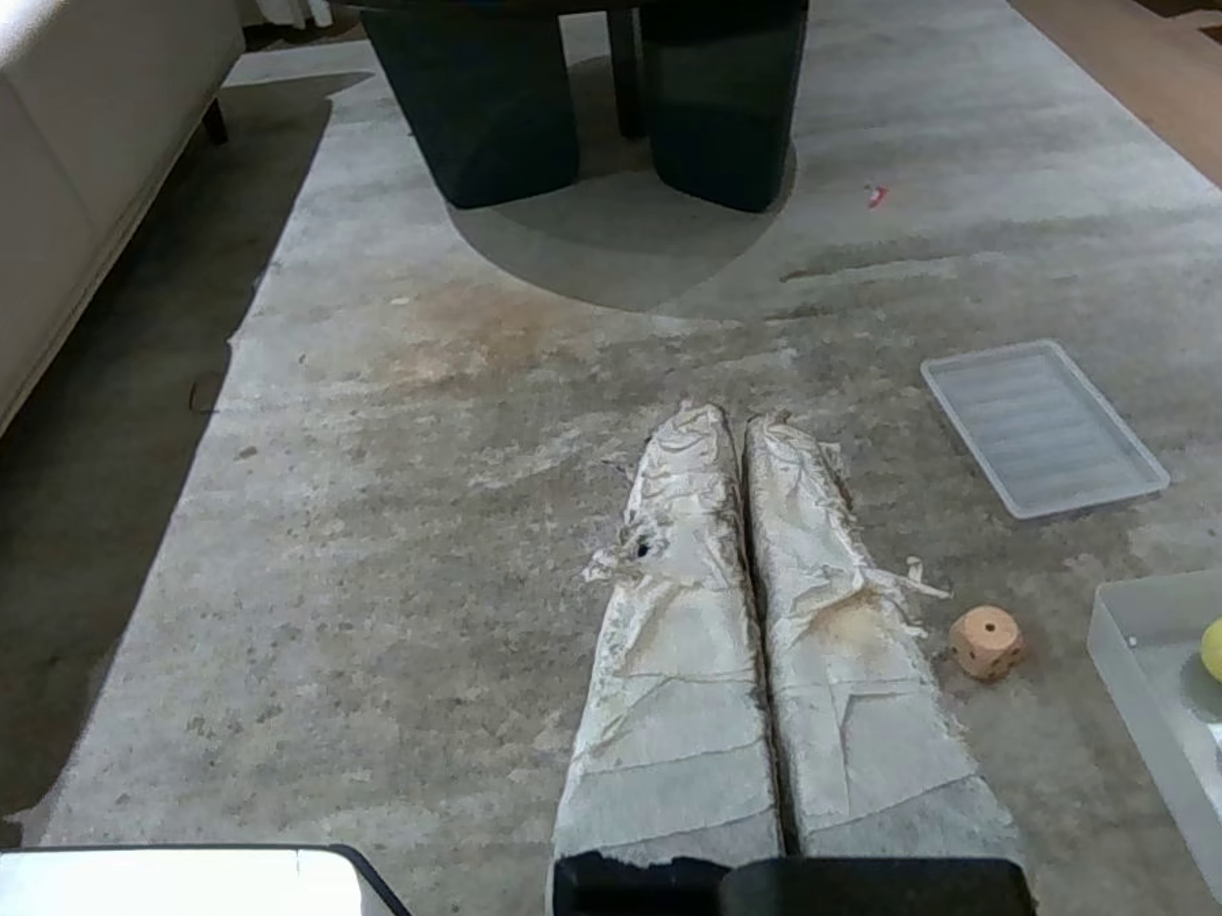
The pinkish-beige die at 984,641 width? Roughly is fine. 7 cm
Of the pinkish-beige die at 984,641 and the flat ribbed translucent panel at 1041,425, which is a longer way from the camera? the flat ribbed translucent panel
